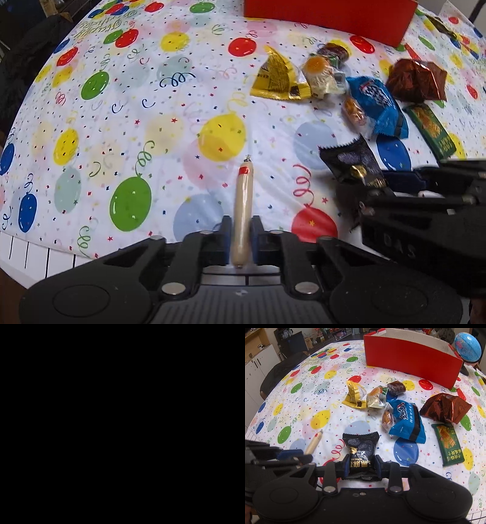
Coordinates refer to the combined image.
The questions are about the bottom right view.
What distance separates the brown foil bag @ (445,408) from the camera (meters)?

Looks like 0.15 m.

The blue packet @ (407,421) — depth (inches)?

6 in.

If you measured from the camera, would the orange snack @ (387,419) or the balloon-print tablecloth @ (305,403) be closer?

I'd say the orange snack.

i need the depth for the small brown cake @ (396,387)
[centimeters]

That's 22 cm.

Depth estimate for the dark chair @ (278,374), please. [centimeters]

The dark chair @ (278,374) sits about 46 cm away.

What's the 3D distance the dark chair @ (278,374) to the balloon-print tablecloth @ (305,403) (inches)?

19 in

